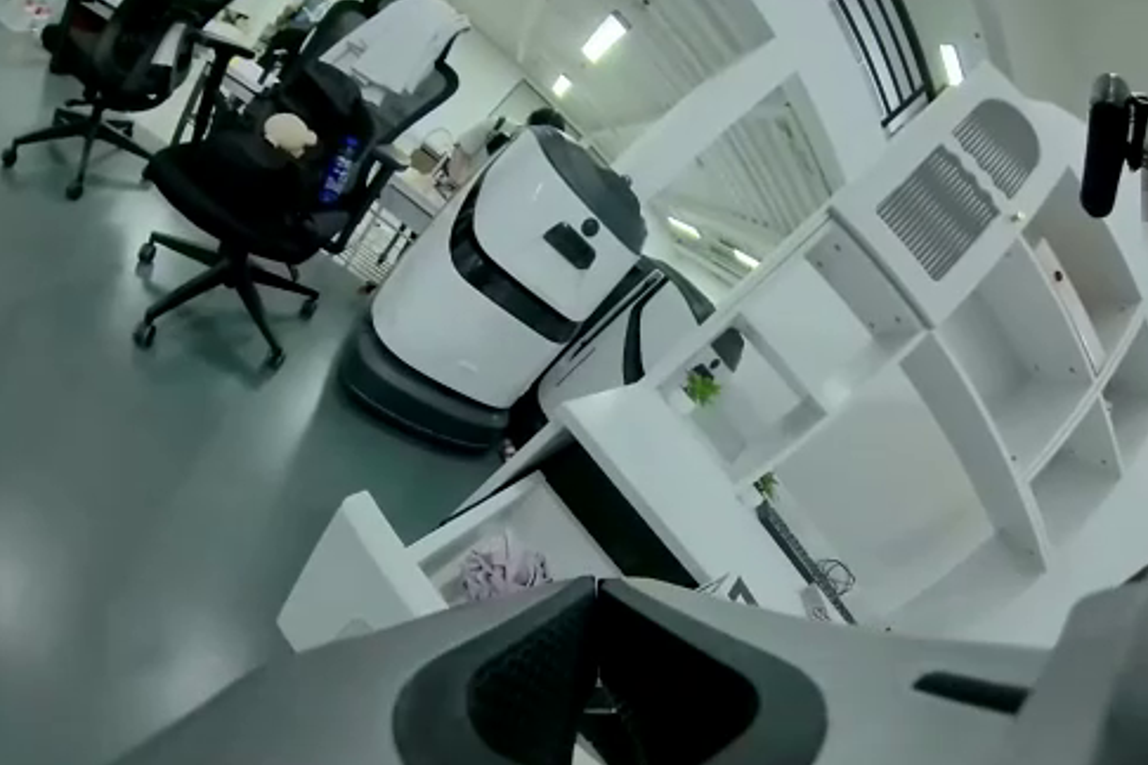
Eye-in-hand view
**Am I right that the white machine at (523, 256) is wider than 40 in?**
no

